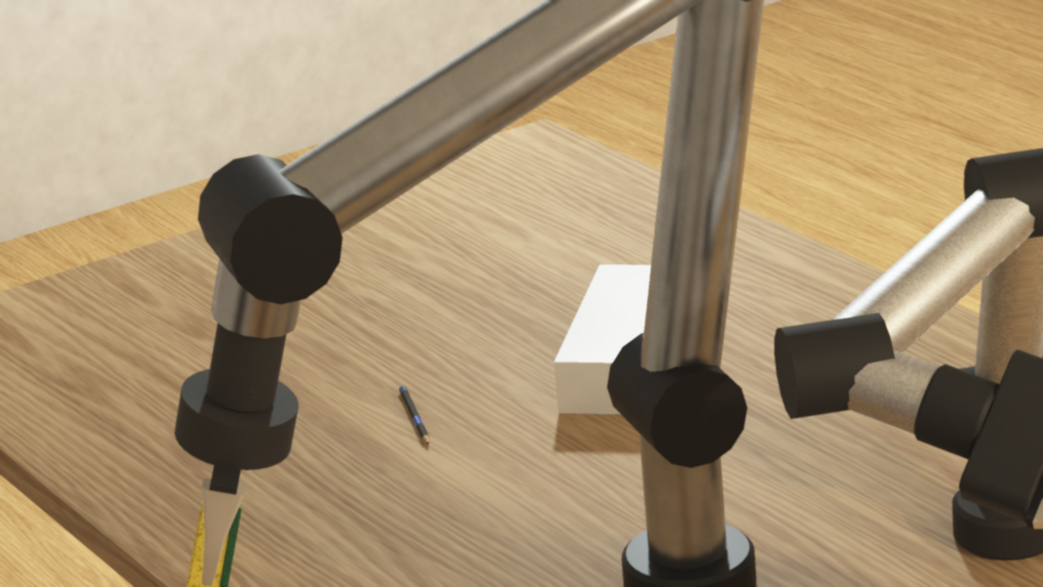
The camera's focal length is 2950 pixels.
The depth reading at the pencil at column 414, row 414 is 2.6 meters.
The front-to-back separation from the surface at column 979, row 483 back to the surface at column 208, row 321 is 0.9 meters.
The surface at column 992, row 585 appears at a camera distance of 2.3 meters.
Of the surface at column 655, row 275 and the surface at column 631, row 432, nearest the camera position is the surface at column 655, row 275.
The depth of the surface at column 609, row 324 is 2.7 meters.
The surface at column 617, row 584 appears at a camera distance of 2.3 meters.
